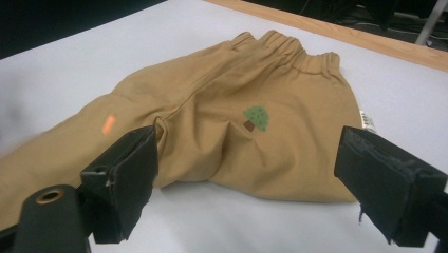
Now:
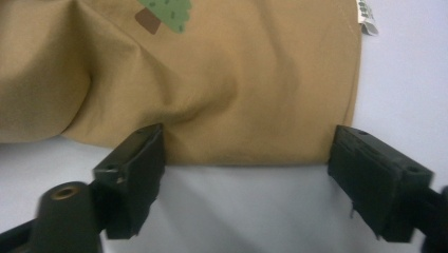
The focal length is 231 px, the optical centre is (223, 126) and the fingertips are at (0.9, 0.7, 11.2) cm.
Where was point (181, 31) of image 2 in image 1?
[264, 130]
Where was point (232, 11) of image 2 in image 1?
[291, 121]
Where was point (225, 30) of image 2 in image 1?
[287, 131]
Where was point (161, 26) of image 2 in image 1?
[254, 128]
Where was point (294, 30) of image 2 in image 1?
[325, 132]
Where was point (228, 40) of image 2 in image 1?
[289, 136]
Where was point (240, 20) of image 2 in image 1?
[295, 126]
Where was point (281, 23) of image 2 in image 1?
[316, 128]
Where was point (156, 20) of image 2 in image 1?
[253, 125]
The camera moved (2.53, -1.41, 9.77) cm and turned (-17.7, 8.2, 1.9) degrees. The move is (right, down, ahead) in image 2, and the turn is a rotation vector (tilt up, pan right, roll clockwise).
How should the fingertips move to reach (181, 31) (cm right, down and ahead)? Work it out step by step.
Match in image 1: (264, 130)
Lens distortion: small
Corrected for the turn = (264, 130) rotated by (17.7, -8.2, -1.9) degrees = (230, 56)
Disparity in x = 230 - 181 = 49 px
Pixels from centre = 230 - 223 = 7 px
Depth = (focal length * move right - pixels from centre * move ahead) / disparity = (231 * 2.53 - 7 * 9.77) / 49 = (584.43 - 68.39) / 49 = 516.04 / 49 = 10.5 cm
Right of the camera = (x - centre x) * depth / focal length = (181 - 223) * 10.5 / 231 = -1.9 cm
Down from the camera = (y - centre y) * depth / focal length = (31 - 126) * 10.5 / 231 = -4.3 cm
Offset = (right, down, depth) - fingertips = (-1.9, -4.3, 10.5) - (0.9, 0.7, 11.2) = (-2.8, -5.0, -0.7) cm
Between the fingers? no
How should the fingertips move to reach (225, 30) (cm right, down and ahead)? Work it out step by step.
Match in image 1: (287, 131)
Lens distortion: small, but the parallax is too slight for a reliable depth
Depth by eye: about 10.9 cm
Right of the camera = (x - centre x) * depth / focal length = (225 - 223) * 10.9 / 231 = 0.1 cm
Down from the camera = (y - centre y) * depth / focal length = (30 - 126) * 10.9 / 231 = -4.5 cm
Offset = (right, down, depth) - fingertips = (0.1, -4.5, 10.9) - (0.9, 0.7, 11.2) = (-0.8, -5.2, -0.3) cm
Between the fingers? no
